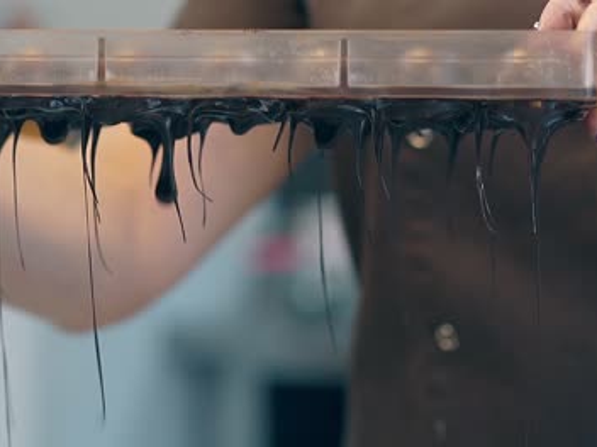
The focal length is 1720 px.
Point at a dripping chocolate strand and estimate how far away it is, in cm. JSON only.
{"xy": [92, 293], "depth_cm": 78.3}
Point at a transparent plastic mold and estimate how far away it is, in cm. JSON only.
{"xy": [236, 65], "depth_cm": 62.5}
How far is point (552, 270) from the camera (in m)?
0.88
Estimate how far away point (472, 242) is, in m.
0.91
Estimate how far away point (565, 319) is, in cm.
86.9
